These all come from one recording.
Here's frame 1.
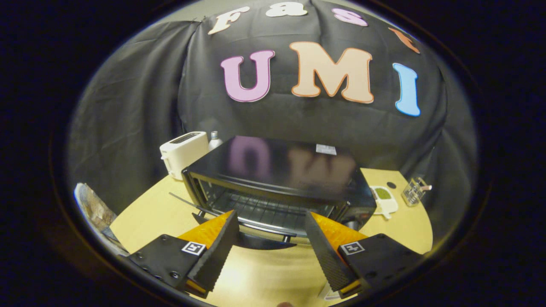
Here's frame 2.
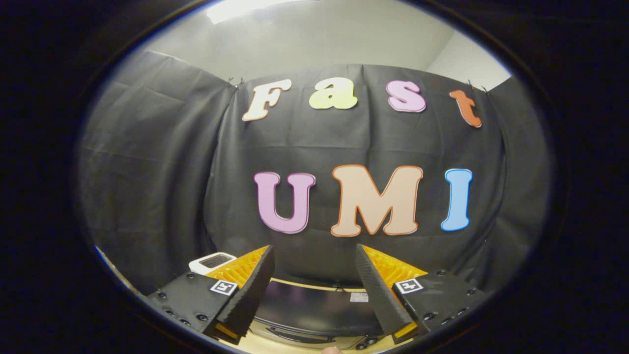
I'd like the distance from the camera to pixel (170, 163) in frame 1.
46.3 centimeters

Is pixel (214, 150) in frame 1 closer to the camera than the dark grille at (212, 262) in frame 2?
yep

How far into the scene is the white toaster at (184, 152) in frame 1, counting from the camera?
48.2 centimeters

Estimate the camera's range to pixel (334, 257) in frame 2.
66.1 centimeters

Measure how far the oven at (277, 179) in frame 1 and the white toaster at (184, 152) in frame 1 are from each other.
46.3 centimeters

